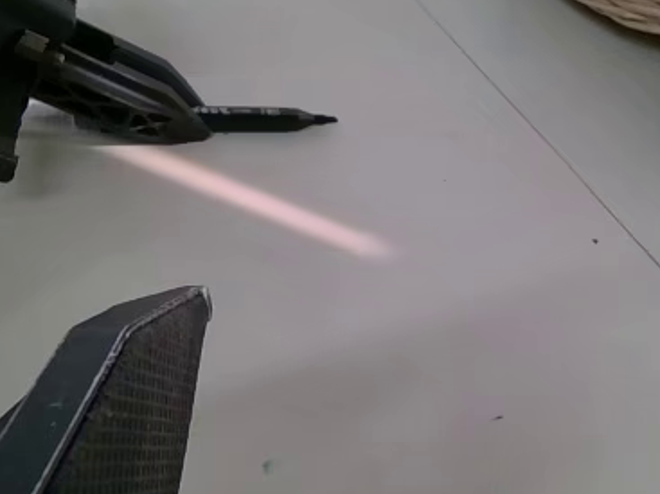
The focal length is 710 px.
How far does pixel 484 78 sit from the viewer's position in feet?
1.318

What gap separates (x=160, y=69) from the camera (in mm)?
316

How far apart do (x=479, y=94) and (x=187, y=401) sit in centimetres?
33.0

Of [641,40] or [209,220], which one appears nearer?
[209,220]

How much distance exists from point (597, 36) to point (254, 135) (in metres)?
0.256

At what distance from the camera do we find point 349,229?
30.5 centimetres

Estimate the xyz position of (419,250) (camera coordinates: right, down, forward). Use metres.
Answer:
(0.039, 0.002, 0.304)

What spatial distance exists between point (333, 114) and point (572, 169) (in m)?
0.126

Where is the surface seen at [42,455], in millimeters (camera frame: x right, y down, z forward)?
(-25, 18, 61)

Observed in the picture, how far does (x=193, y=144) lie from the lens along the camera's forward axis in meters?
0.322

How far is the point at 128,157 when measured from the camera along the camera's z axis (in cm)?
30.9

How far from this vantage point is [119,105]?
294 mm

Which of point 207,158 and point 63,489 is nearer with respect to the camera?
point 63,489

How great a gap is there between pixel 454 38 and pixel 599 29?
11.2 cm

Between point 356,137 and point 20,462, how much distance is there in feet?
0.977

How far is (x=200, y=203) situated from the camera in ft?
0.981

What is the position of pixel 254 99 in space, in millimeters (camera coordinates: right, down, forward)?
(-37, -72, 352)

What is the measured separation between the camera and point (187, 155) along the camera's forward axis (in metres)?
0.317

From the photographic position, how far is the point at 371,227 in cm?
30.8

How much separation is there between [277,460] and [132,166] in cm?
14.7

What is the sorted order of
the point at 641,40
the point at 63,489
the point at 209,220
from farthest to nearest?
the point at 641,40
the point at 209,220
the point at 63,489

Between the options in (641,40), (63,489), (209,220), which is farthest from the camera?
(641,40)
